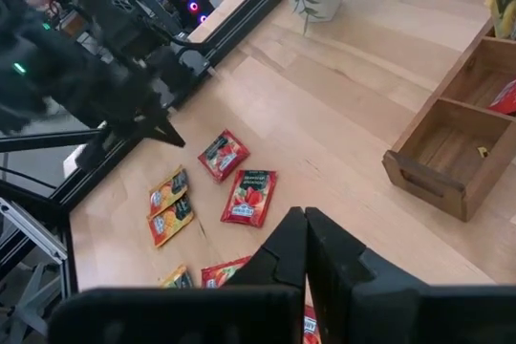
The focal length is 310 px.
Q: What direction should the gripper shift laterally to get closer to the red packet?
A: left
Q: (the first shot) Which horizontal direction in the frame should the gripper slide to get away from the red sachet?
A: right
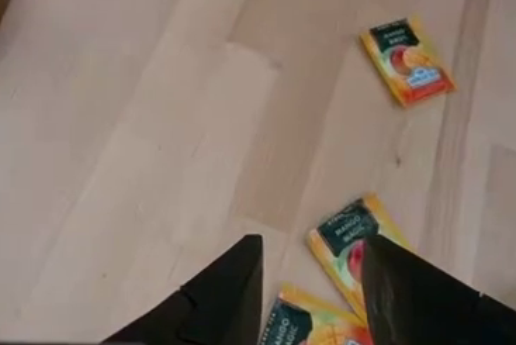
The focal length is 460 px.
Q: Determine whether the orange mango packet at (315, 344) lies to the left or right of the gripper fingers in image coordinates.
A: right
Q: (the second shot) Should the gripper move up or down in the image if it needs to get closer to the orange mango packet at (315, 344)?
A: down
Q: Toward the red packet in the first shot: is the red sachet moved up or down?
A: up
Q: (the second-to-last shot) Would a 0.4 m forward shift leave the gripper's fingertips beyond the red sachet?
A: yes
